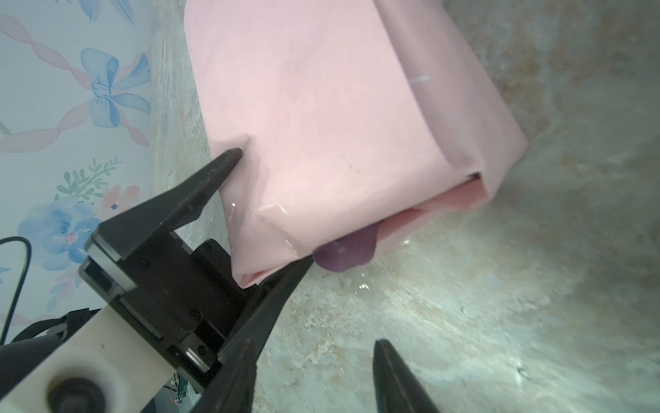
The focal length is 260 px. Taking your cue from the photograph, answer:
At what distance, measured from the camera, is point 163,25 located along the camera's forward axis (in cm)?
44.6

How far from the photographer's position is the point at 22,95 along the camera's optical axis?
0.44 meters

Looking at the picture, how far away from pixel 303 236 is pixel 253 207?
1.40 inches

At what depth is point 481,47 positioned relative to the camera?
0.437ft

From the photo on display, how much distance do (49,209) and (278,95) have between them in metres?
0.67

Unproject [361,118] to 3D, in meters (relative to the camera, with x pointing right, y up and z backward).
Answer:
(0.009, 0.026, -0.082)

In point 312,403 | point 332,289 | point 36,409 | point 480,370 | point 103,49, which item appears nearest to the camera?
point 36,409

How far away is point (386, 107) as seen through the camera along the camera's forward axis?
76 mm

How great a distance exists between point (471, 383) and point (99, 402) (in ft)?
0.55

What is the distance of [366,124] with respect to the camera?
0.264 feet

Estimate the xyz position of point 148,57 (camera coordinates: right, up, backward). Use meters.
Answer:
(-0.409, 0.313, -0.565)

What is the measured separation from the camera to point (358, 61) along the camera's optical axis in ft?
0.27

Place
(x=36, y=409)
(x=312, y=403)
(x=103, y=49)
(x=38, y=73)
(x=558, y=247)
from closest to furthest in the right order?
(x=36, y=409) < (x=558, y=247) < (x=312, y=403) < (x=38, y=73) < (x=103, y=49)

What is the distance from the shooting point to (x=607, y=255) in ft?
0.36

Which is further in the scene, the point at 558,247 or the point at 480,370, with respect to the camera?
the point at 480,370

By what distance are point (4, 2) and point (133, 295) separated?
2.088ft

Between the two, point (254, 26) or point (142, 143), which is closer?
point (254, 26)

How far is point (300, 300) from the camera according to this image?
23.6 cm

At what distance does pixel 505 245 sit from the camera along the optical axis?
13.1 centimetres

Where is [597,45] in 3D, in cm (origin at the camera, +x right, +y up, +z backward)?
(10.3, 5.8, -10.8)

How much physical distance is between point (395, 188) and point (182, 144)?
43.6cm

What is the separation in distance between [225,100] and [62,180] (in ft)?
1.97

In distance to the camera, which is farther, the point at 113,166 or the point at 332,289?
the point at 113,166
